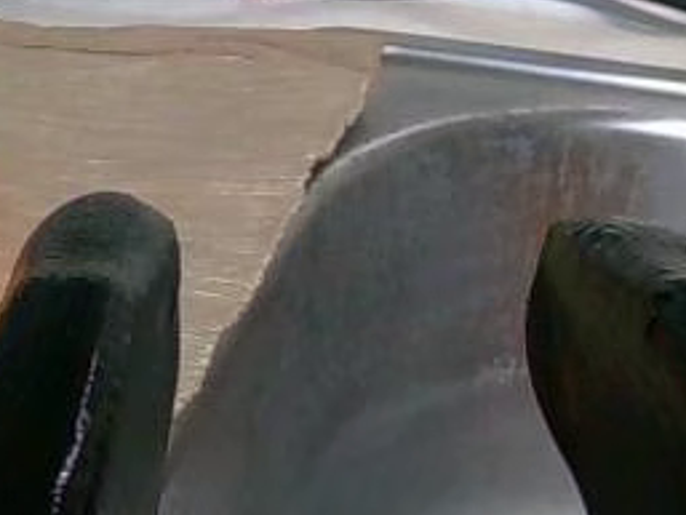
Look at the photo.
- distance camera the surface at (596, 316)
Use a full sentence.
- Relative to the camera, the surface at (596, 316) sits at a depth of 91 millimetres.
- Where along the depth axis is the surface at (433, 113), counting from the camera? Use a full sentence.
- Measured from the camera, the surface at (433, 113) is 318 millimetres away.
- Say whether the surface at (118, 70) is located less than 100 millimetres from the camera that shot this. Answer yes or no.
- no
